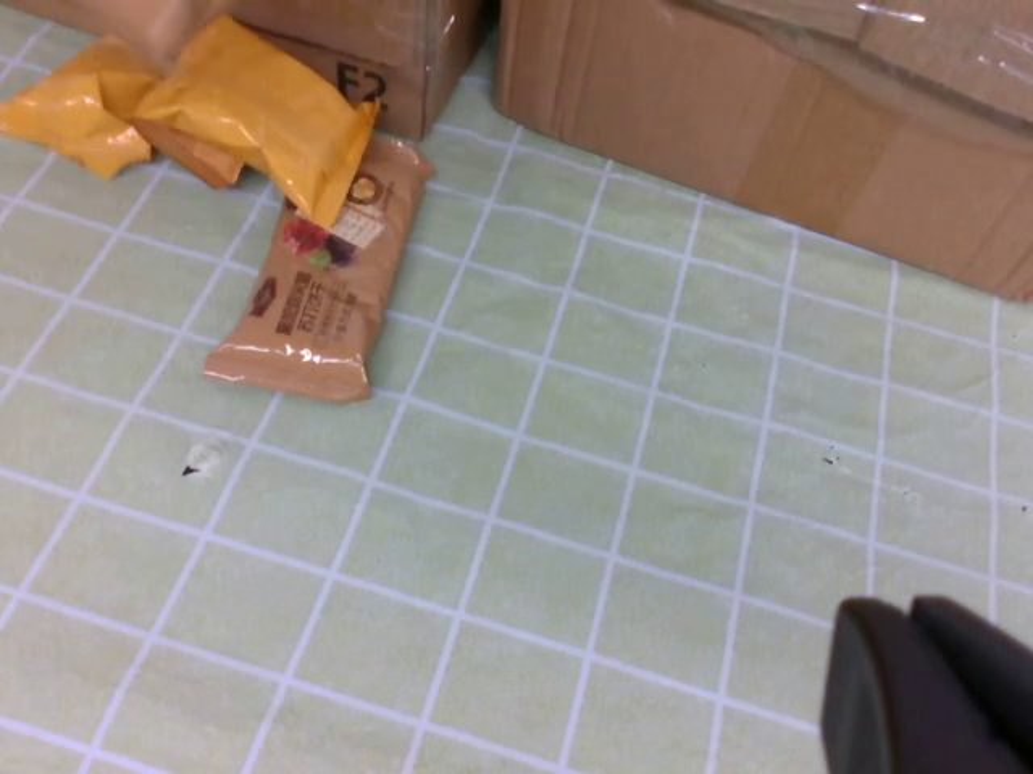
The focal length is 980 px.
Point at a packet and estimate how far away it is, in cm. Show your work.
Location: (238, 95)
Edge pixels: (177, 64), (355, 169)
Size in the image = √((355 - 177)² + (169 - 64)²) = 207 px
Real size ≈ 8.7 cm
Distance from the camera = focal length × real size / size in the image = 980 × 8.7 / 207 = 41.2 cm
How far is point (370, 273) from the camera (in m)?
0.42
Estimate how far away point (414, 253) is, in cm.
45.1
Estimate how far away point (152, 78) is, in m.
0.45
